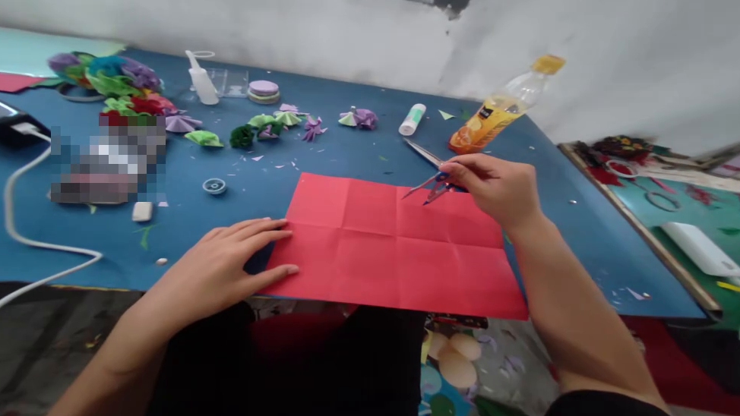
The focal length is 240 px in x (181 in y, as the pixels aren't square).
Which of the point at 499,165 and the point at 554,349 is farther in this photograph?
the point at 554,349

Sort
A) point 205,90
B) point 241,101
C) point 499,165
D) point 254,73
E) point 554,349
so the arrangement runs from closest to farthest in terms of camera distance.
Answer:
point 499,165, point 554,349, point 205,90, point 241,101, point 254,73

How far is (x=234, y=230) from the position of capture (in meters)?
0.243

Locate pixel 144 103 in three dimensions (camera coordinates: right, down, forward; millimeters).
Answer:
(-344, -210, 310)

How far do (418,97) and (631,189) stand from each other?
73.4cm

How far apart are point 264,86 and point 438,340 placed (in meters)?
1.178

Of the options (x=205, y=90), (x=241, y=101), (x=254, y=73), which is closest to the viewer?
(x=205, y=90)

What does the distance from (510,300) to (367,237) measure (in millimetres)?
178

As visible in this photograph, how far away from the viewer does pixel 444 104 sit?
56.0 cm

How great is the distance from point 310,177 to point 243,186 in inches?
3.71

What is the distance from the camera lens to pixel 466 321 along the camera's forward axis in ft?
3.608

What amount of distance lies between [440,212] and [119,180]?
0.434m

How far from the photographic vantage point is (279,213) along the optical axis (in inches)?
11.97

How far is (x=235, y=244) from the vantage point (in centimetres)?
22.2

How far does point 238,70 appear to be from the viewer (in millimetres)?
452

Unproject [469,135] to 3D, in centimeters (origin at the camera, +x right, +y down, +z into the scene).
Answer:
(16.8, -16.6, 41.5)

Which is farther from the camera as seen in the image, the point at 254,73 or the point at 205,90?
the point at 254,73

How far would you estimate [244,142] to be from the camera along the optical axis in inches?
13.07

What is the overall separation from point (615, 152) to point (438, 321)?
105.2cm

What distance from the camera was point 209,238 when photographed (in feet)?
0.772

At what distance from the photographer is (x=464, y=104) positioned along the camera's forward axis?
58.0 cm

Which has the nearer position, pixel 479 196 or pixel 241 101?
pixel 479 196

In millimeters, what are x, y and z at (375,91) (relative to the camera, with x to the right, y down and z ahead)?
(13, -366, 534)
